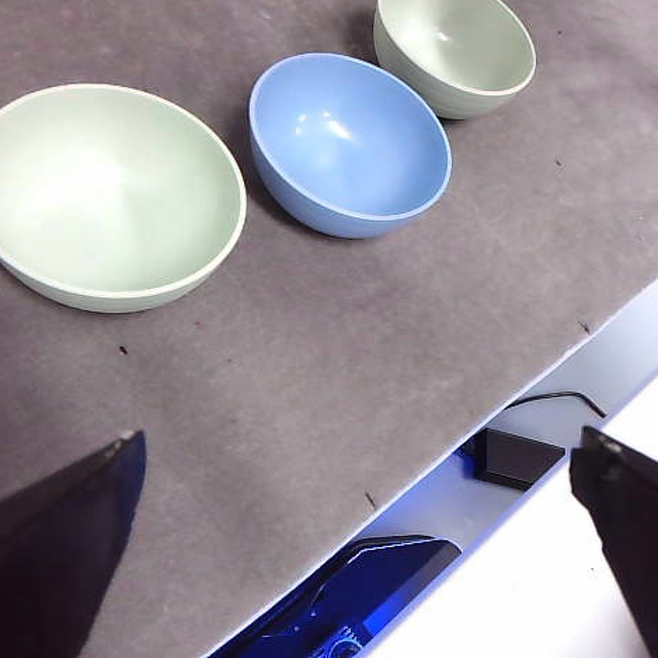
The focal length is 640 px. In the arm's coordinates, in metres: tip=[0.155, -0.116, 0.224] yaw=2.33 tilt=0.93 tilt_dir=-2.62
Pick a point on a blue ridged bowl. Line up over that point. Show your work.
Blue ridged bowl: at (350, 142)
Where the gripper would land: (225, 608)
Gap right in the picture: about 0.057 m
Gap up in the picture: about 0.318 m
Picture right, in the arm's axes = (cos(yaw), sin(yaw)) = (cos(2.33), sin(2.33)) = (-0.688, 0.725)
Picture up, in the arm's axes = (-sin(yaw), cos(yaw)) = (-0.725, -0.688)
Move = gap right * picture right + gap up * picture up = 0.057 * (-0.688, 0.725) + 0.318 * (-0.725, -0.688) = (-0.270, -0.177) m
New position = tip + move = (0.155, -0.116) + (-0.270, -0.177) = (-0.115, -0.293) m
Length of the move = sqrt((-0.270)^2 + (-0.177)^2) = 0.323 m
Lined up to begin with (within 0.02 m)? 0.323 >= 0.02, so no
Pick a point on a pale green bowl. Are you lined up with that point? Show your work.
Pale green bowl: at (104, 195)
Where the gripper would land: (225, 608)
Gap right in the picture: about -0.096 m
Gap up in the picture: about 0.222 m
Picture right, in the arm's axes = (cos(yaw), sin(yaw)) = (cos(2.33), sin(2.33)) = (-0.688, 0.725)
Picture up, in the arm's axes = (-sin(yaw), cos(yaw)) = (-0.725, -0.688)
Move = gap right * picture right + gap up * picture up = -0.096 * (-0.688, 0.725) + 0.222 * (-0.725, -0.688) = (-0.095, -0.222) m
New position = tip + move = (0.155, -0.116) + (-0.095, -0.222) = (0.060, -0.338) m
Length of the move = sqrt((-0.095)^2 + (-0.222)^2) = 0.241 m
Lined up (within 0.02 m)? 0.241 >= 0.02, so no
